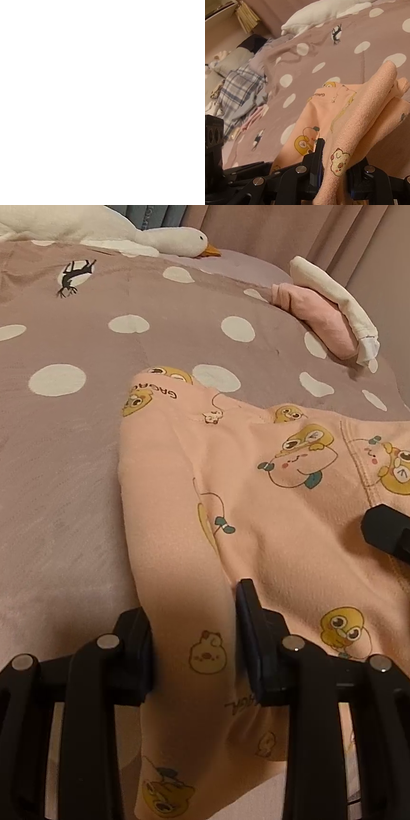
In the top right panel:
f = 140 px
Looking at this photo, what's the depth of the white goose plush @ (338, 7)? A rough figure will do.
The depth is 65 centimetres.
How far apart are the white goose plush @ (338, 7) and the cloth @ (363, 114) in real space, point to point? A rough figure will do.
Just about 80 centimetres.
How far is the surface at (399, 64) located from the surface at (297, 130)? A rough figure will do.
27 centimetres
